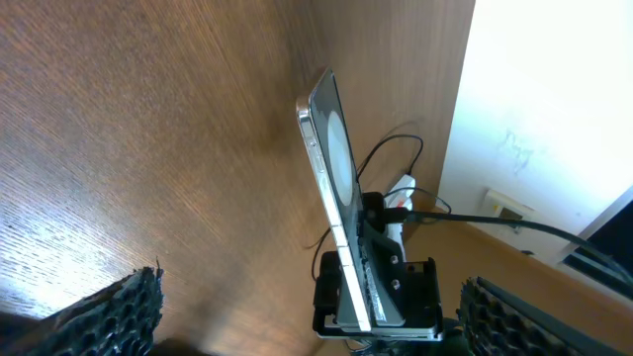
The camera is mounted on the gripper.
The difference in camera distance, the spot at 451,183 minus the spot at 430,87, is 0.394 m.
The difference in camera distance, the spot at 590,244 minus the spot at 37,287, is 0.533 m.
Along the camera's viewing axis, the spot at 88,155 is 0.228 m out.
Measured from the camera, the spot at 388,328 is 0.232 m away.
